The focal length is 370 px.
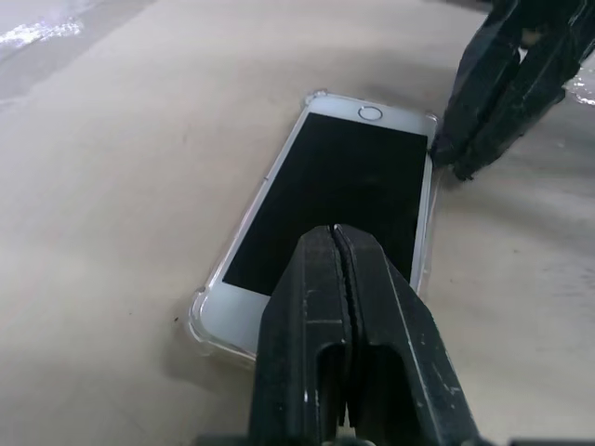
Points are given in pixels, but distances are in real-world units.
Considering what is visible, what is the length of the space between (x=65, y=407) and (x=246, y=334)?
4.5 centimetres

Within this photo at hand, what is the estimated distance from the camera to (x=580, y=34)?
0.365ft

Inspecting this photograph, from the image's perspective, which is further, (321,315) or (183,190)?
(183,190)

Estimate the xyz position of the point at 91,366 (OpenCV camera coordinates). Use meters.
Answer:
(-0.052, 0.036, 0.091)

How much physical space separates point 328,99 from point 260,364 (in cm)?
13.1

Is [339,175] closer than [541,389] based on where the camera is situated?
No

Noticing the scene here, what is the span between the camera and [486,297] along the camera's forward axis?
0.107m

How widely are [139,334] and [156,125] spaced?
0.092m

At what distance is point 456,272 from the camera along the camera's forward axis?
0.367 ft

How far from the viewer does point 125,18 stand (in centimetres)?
21.3

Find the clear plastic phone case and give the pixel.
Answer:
[198,303]

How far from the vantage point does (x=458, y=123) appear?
12.6cm

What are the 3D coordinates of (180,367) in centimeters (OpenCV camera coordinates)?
(-2.9, 3.6, 9.1)

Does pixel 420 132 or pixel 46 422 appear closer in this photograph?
pixel 46 422

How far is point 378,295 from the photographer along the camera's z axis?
6.5 centimetres

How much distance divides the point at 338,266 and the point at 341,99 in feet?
0.363

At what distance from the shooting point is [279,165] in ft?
0.447

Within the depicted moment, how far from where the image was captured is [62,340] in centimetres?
9.5
